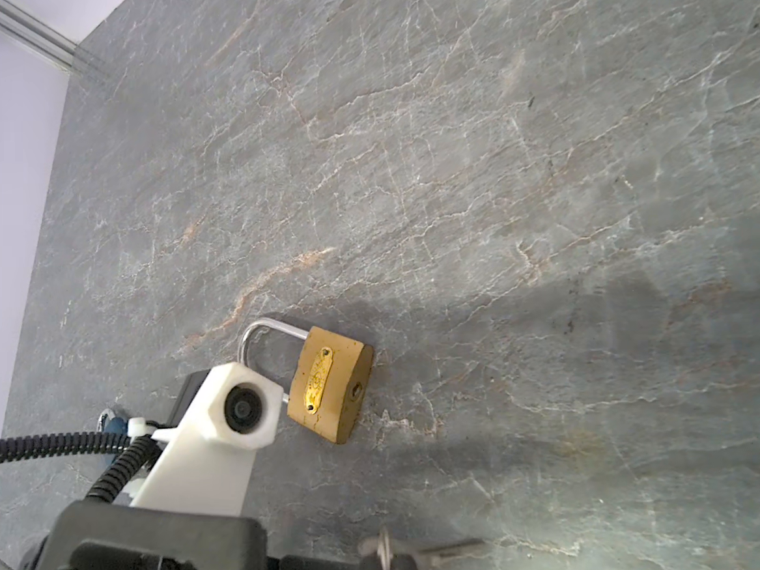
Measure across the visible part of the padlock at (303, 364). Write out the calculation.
True size: about 5.4 cm
Edges: (287, 413), (317, 327)
Size in pixels = sqrt((317 - 287)^2 + (413 - 327)^2) = 91 px
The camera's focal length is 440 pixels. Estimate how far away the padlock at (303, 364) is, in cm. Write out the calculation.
Depth = focal length * true size / size in pixels = 440 * 5.4 / 91 = 26.1 cm
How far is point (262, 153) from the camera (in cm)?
36.2
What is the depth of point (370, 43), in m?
0.31
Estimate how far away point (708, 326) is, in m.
0.17
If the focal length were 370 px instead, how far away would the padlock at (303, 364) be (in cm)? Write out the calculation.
Depth = focal length * true size / size in pixels = 370 * 5.4 / 91 = 22.0 cm
